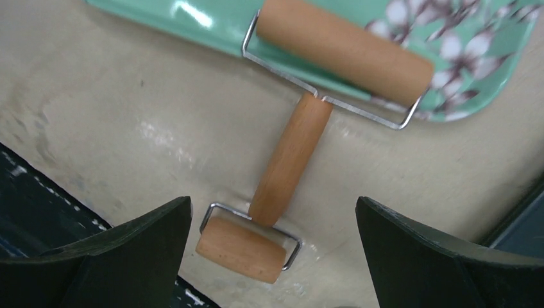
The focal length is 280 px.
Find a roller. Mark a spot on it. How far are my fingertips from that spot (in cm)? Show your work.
Where the fingertips would meet: at (273, 207), depth ≈ 14.8 cm
Roller: at (365, 59), depth ≈ 15.7 cm
Ahead = object depth − fingertip depth = 15.7 − 14.8 = 0.9 cm
Right of the fingertips ≈ 5.2 cm
Down from the fingertips ≈ -8.2 cm
Total distance = √(ahead² + right² + down²) = √(0.9² + 5.2² + (-8.2)²) = 9.8 cm
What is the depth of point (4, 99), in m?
0.209
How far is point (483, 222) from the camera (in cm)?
20.4
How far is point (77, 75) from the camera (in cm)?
20.4
